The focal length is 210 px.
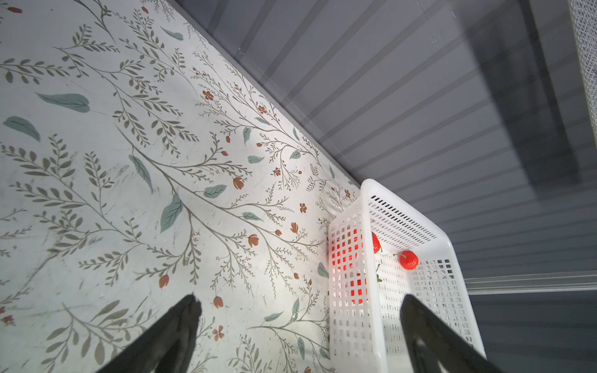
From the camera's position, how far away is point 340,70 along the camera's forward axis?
36.2cm

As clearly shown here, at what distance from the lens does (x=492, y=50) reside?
297mm

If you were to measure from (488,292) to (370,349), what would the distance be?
2.619 feet

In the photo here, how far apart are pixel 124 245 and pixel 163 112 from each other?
0.144m

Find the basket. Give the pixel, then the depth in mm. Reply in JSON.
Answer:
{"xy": [364, 226], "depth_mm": 259}

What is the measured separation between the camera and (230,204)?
0.867ft

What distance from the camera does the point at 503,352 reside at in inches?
24.49

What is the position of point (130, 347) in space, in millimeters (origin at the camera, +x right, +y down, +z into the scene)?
(-52, 47, 65)

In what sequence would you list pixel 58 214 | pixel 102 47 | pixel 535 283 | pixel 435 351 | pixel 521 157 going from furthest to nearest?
pixel 535 283 → pixel 521 157 → pixel 102 47 → pixel 58 214 → pixel 435 351

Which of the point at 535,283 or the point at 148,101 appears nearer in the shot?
the point at 148,101

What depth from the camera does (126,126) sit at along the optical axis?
0.709 feet

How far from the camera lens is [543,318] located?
1.977 feet

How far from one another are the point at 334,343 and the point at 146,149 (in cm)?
31.3

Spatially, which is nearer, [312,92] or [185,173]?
[185,173]

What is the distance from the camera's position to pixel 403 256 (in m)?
0.470

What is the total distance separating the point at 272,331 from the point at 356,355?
9.7cm

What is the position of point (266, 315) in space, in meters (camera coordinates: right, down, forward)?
(-0.038, 0.142, 0.246)

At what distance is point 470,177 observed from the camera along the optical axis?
0.452 meters
